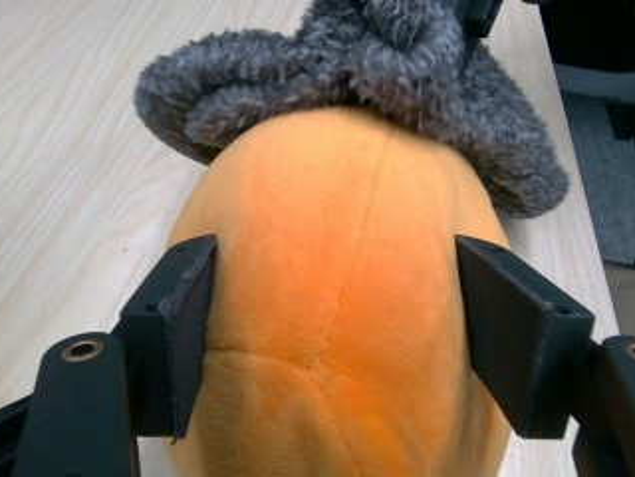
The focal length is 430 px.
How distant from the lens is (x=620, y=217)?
1.077 m

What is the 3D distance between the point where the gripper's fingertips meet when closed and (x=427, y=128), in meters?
0.046

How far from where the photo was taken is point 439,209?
95 mm

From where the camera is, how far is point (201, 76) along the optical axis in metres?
0.135

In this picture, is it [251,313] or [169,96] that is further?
[169,96]

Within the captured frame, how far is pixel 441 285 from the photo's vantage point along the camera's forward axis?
88 mm

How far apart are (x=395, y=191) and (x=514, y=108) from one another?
0.078 meters

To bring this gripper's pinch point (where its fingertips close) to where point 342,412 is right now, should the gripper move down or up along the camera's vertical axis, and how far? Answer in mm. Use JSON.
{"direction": "down", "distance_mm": 23}

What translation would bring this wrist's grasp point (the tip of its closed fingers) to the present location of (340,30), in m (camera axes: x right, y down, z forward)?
(0.003, -0.066, 0.007)

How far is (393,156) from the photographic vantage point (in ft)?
0.364

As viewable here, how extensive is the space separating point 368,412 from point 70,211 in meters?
0.228

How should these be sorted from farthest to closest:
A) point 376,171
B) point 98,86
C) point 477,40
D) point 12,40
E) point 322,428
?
point 12,40, point 98,86, point 477,40, point 376,171, point 322,428

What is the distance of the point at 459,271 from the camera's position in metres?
0.094

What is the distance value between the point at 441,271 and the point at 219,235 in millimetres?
48

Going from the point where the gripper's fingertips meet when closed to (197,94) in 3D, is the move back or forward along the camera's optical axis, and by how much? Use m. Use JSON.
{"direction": "forward", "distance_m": 0.024}

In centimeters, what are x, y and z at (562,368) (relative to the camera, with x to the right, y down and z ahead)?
(4.0, 2.1, 7.2)

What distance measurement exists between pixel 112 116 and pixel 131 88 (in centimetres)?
3.3

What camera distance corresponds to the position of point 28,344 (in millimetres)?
192

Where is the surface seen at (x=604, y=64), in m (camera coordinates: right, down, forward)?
(0.737, -0.448, 1.141)

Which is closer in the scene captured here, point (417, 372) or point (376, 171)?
point (417, 372)

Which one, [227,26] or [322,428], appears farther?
[227,26]

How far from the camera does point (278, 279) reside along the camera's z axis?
3.35 inches

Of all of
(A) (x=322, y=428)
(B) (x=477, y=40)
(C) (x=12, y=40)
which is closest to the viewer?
(A) (x=322, y=428)

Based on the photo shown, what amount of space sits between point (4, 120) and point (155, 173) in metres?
0.137

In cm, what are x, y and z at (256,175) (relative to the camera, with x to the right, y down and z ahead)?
(-1.3, -1.4, 9.4)

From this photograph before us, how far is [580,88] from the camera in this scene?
1.294 meters

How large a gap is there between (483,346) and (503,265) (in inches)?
0.66
